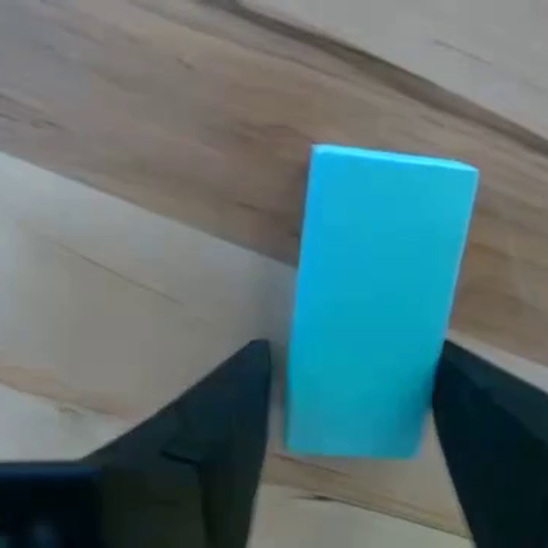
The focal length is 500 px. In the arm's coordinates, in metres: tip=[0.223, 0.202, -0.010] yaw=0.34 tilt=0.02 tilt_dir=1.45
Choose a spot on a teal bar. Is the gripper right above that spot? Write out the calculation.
Teal bar: pixel (375, 297)
Where the gripper would land: (355, 360)
Gap right in the image: about 0.002 m
Gap up in the image: about 0.020 m
Image right, in the arm's axes = (cos(yaw), sin(yaw)) = (cos(0.34), sin(0.34)) = (0.943, 0.333)
Image up, in the arm's axes = (-sin(yaw), cos(yaw)) = (-0.333, 0.943)
Move = gap right * image right + gap up * image up = 0.002 * (0.943, 0.333) + 0.020 * (-0.333, 0.943) = (-0.005, 0.020) m
Target = tip + move = (0.223, 0.202) + (-0.005, 0.020) = (0.218, 0.222) m
Length of the move = sqrt((-0.005)^2 + 0.020^2) = 0.021 m
Lined up (within 0.02 m)? 0.021 >= 0.02, so no
